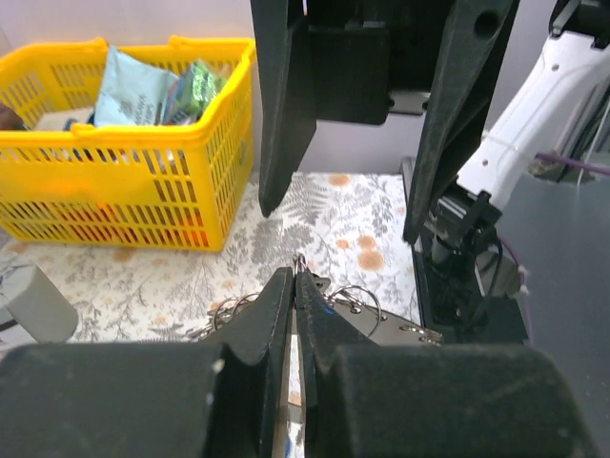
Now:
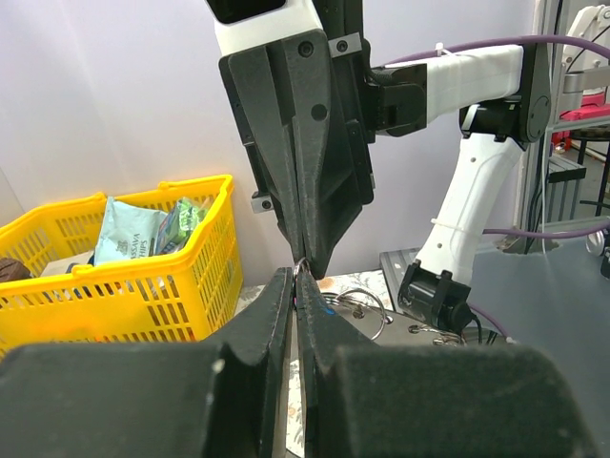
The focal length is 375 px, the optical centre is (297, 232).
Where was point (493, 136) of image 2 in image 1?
[591, 41]
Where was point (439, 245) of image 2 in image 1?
[485, 162]
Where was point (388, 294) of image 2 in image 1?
[405, 203]
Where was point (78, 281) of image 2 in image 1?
[78, 141]
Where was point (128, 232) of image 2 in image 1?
[133, 92]
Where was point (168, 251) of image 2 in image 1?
[177, 121]
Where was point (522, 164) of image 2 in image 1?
[593, 80]
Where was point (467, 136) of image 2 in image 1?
[556, 36]
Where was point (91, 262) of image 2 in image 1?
[91, 122]
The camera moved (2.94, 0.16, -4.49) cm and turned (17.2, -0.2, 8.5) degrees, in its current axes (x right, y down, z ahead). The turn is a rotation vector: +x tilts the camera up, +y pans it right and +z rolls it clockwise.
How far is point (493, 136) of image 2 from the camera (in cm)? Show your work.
Match in image 1: (591, 41)
Lens distortion: small
Corrected for the turn = (591, 41) rotated by (-17.2, 0.2, -8.5) degrees = (540, 131)
Shift in x = 540 - 493 = 47 px
Pixels from centre = 540 - 297 = 243 px
Depth = (focal length × move right - pixels from centre × move ahead) / shift = (375 × 2.94 - 243 × (-4.49)) / 47 = (1102.5 - (-1091.07)) / 47 = 2193.57 / 47 = 46.7 cm
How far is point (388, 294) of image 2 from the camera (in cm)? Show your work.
Match in image 1: (405, 203)
Lens distortion: small
Corrected for the turn = (405, 203) rotated by (-17.2, 0.2, -8.5) degrees = (411, 300)
Shift in x = 411 - 388 = 23 px
Pixels from centre = 411 - 297 = 114 px
Depth = (focal length × move right - pixels from centre × move ahead) / shift = (375 × 2.94 - 114 × (-4.49)) / 23 = (1102.5 - (-511.86)) / 23 = 1614.36 / 23 = 70.2 cm
